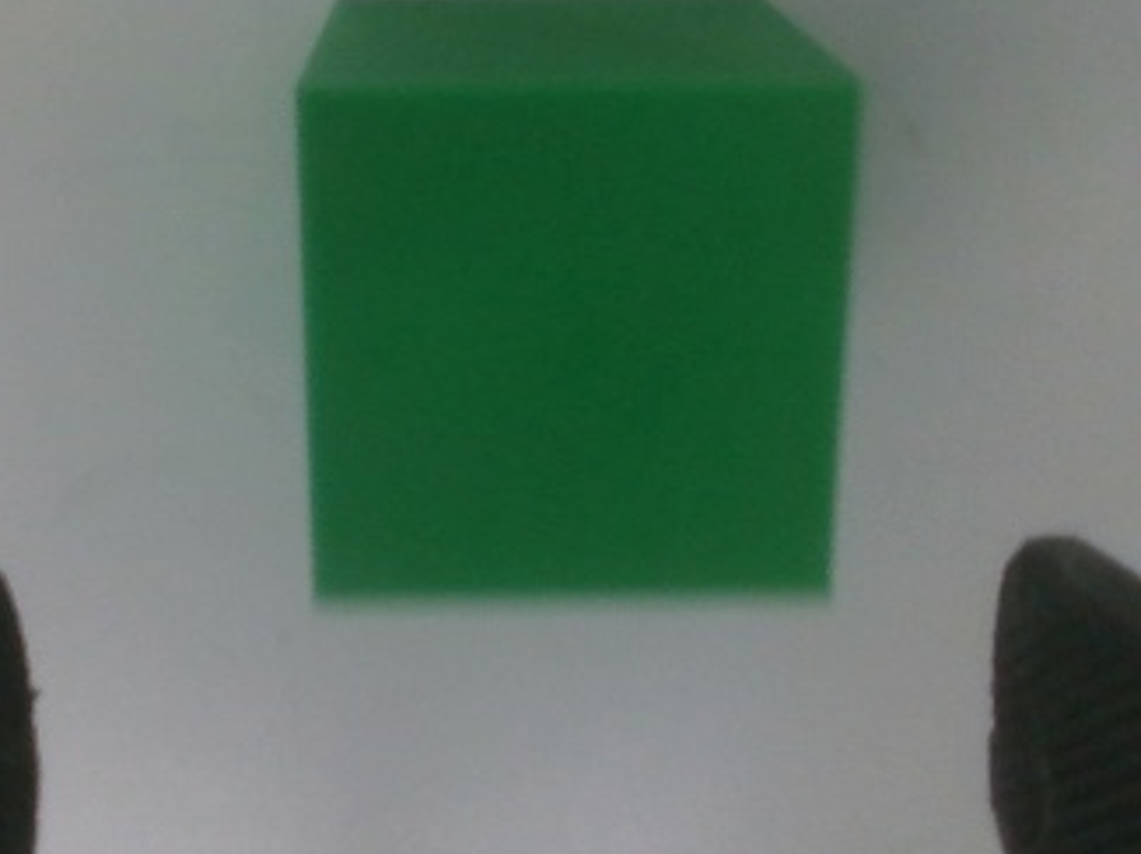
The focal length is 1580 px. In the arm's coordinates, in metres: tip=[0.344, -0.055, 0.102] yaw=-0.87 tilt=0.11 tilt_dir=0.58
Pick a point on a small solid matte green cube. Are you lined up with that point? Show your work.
Small solid matte green cube: pixel (579, 155)
Going straight down, the gripper lands at: (526, 546)
Error right in the picture ≈ 0.006 m
Error up in the picture ≈ 0.035 m
Picture right, in the arm's axes = (cos(yaw), sin(yaw)) = (cos(-0.87), sin(-0.87)) = (0.645, -0.764)
Picture up, in the arm's axes = (-sin(yaw), cos(yaw)) = (0.764, 0.645)
Move = error right · picture right + error up · picture up = 0.006 · (0.645, -0.764) + 0.035 · (0.764, 0.645) = (0.031, 0.018) m
New position = tip + move = (0.344, -0.055) + (0.031, 0.018) = (0.375, -0.037) m
Distance to move = √(0.031² + 0.018²) = 0.036 m
Lined up (within 0.02 m)? 0.036 ≥ 0.02, so no
